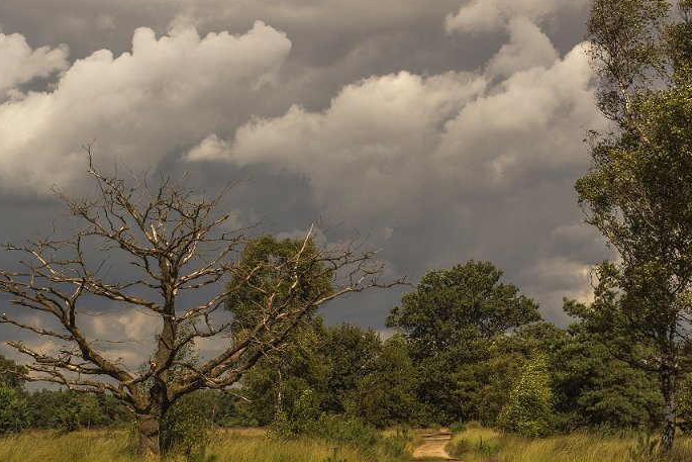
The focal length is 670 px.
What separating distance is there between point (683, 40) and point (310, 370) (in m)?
26.6

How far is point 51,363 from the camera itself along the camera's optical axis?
17.3 m

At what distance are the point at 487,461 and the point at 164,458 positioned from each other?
14.4 m

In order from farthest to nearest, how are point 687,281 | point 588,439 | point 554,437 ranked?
point 554,437, point 588,439, point 687,281

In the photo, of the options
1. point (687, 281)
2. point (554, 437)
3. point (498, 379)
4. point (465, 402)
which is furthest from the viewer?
point (465, 402)

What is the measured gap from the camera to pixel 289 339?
31.9 metres

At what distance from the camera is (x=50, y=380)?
17.2m

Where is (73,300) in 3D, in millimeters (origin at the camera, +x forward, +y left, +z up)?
(16805, 6885, -1758)

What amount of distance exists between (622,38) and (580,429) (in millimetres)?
22824

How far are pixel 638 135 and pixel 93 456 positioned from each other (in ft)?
75.6

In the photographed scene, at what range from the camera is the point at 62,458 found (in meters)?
15.3

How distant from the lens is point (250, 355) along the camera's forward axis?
19385 millimetres

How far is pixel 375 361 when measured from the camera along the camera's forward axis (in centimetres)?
4895

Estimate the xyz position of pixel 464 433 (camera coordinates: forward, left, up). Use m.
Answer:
(52.36, -9.25, -15.82)

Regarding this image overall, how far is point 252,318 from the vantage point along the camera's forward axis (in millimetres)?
23566

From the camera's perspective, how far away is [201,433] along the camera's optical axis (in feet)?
63.9

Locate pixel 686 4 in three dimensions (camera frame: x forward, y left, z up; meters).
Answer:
(26.89, -13.79, 9.17)

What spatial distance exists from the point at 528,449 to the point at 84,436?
16.6m

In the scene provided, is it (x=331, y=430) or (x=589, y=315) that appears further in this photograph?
(x=589, y=315)

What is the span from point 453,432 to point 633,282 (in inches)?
1541

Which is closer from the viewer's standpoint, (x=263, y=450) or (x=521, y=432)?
(x=263, y=450)

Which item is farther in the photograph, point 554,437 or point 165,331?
point 554,437

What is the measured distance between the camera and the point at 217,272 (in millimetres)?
19118
